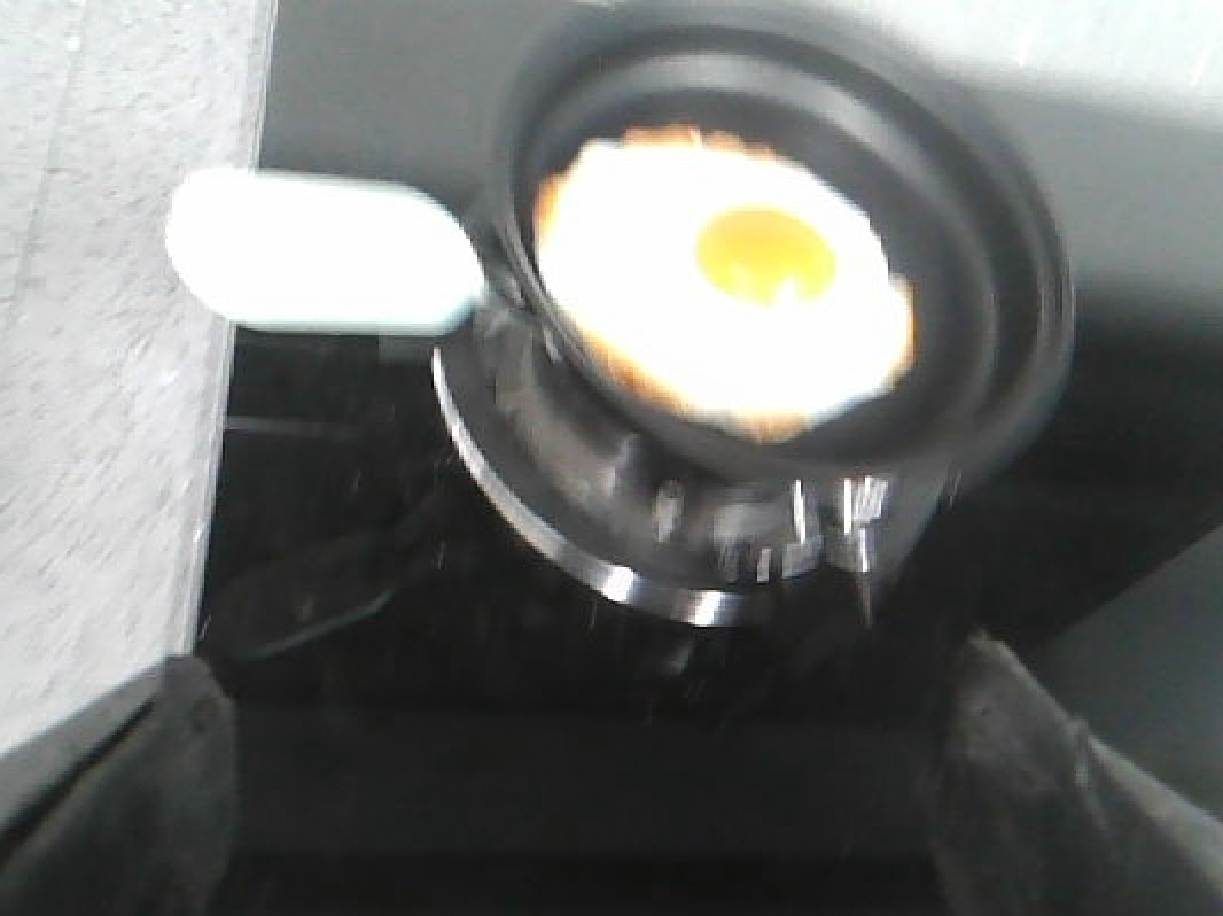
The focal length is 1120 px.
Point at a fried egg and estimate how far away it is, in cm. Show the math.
Location: (714, 274)
Opposite edges: (539, 190), (903, 372)
Apparent size = √((903 − 539)² + (372 − 190)²) = 407 px
Real size ≈ 11.4 cm
Distance = focal length × real size / apparent size = 1120 × 11.4 / 407 = 31.4 cm
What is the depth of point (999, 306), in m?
0.337
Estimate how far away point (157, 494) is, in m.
0.314
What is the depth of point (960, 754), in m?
0.099
